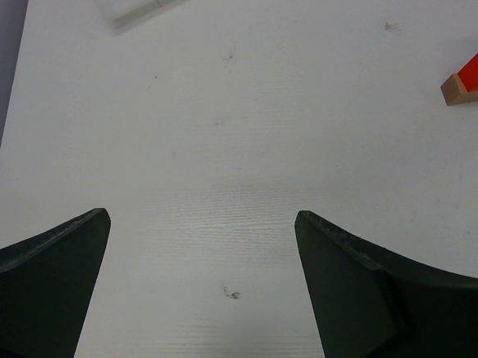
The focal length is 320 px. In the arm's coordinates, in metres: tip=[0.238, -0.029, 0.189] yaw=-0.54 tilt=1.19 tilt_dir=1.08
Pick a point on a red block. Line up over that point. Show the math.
Red block: pixel (467, 73)
Spot straight below the gripper: (228, 250)
Error right in the image ≈ 0.242 m
Error up in the image ≈ 0.167 m
Image right, in the arm's axes = (cos(yaw), sin(yaw)) = (cos(-0.54), sin(-0.54)) = (0.858, -0.514)
Image up, in the arm's axes = (-sin(yaw), cos(yaw)) = (0.514, 0.858)
Move = error right × image right + error up × image up = 0.242 × (0.858, -0.514) + 0.167 × (0.514, 0.858) = (0.293, 0.019) m
Target = tip + move = (0.238, -0.029) + (0.293, 0.019) = (0.531, -0.010) m
Distance to move = √(0.293² + 0.019²) = 0.294 m
Lined up already (within 0.02 m)? 0.294 ≥ 0.02, so no
